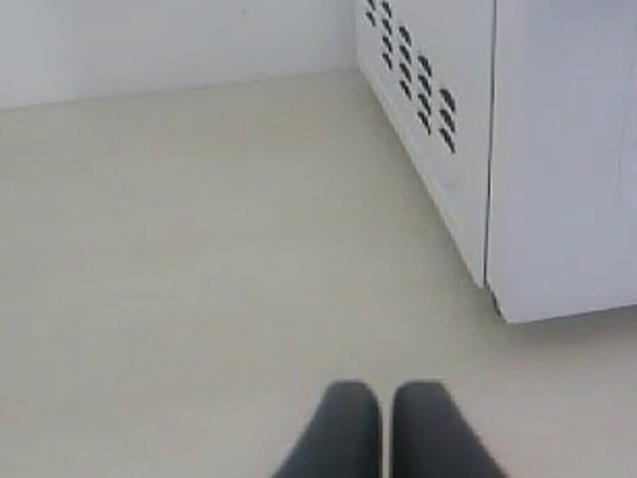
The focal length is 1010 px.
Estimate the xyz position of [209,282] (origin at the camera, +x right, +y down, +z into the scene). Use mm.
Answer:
(-48, 19, 453)

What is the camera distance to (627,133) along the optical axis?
35.2 centimetres

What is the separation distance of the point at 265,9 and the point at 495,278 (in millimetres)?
281

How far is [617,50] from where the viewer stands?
1.091 ft

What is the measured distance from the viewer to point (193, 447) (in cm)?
36.6

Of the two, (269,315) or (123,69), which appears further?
(123,69)

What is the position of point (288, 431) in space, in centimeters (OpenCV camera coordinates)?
(-1.1, 6.9, 36.7)

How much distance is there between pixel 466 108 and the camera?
39.6 centimetres

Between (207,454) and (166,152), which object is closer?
(207,454)

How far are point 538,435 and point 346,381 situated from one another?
71mm

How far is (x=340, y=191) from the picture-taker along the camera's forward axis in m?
0.513

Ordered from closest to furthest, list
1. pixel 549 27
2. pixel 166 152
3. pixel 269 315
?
1. pixel 549 27
2. pixel 269 315
3. pixel 166 152

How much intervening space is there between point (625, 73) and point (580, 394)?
11.7 cm

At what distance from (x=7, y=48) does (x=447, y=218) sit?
0.967 feet

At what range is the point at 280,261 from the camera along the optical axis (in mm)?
463

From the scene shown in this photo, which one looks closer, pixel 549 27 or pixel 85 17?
pixel 549 27

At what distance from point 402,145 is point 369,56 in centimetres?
5.9

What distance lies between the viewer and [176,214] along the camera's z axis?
506 millimetres

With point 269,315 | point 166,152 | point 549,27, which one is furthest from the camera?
point 166,152

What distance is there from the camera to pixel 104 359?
41.3cm

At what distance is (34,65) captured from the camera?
0.605m

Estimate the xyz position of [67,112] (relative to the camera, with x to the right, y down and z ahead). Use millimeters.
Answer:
(-148, -75, 616)

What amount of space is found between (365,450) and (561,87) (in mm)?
258
